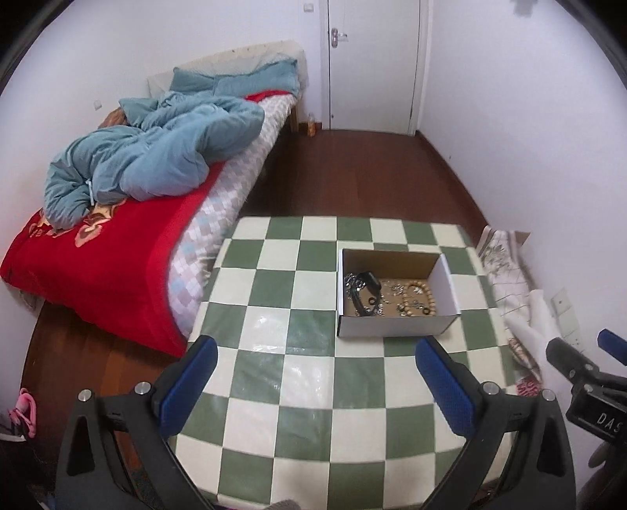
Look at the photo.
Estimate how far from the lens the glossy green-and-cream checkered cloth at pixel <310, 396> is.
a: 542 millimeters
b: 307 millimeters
b
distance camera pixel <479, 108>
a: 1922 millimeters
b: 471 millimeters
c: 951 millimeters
c
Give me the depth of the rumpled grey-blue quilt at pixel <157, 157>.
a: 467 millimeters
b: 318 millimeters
a
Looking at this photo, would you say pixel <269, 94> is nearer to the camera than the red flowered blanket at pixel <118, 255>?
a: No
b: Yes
a
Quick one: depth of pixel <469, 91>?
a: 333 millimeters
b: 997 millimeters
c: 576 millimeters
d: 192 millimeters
b
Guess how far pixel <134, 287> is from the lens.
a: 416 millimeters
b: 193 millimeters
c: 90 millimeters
a
